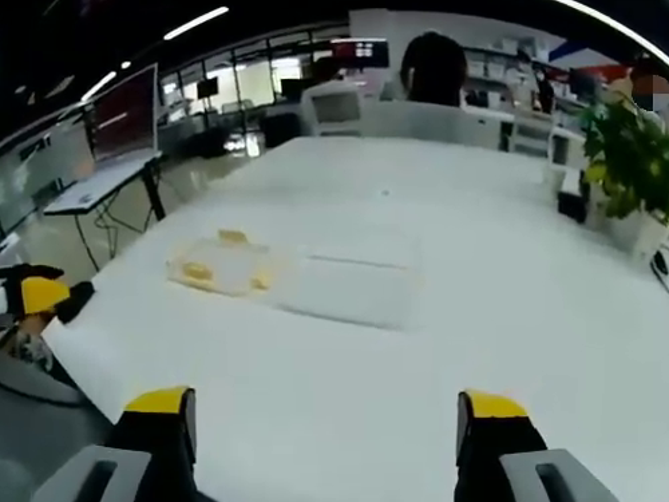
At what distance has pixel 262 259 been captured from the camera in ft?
1.379

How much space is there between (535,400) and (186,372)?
361 mm

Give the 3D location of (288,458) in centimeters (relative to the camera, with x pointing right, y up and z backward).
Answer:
(-3.6, -16.7, -18.2)

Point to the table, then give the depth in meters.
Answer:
(446, 346), 0.267 meters

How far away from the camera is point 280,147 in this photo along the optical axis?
1.064 meters

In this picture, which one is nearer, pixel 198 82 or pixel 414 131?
pixel 414 131

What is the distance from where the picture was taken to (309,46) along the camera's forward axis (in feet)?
13.925

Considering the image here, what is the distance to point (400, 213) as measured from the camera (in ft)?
1.678

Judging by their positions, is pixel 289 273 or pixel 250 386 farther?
pixel 289 273

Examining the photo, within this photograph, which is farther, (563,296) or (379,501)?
(563,296)

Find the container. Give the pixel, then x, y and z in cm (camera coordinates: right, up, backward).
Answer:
(220,267), at (-17.5, -2.3, -40.9)

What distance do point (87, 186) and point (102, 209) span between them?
32.1 centimetres

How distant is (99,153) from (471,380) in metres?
1.043

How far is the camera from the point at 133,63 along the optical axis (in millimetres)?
3746

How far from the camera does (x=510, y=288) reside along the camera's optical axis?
326 millimetres

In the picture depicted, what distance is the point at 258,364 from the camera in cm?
26.4

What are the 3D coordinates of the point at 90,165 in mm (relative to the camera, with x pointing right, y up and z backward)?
(-795, 303, -643)

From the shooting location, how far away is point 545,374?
0.215m

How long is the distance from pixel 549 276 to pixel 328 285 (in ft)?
1.092

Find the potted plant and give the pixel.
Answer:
(637, 165)
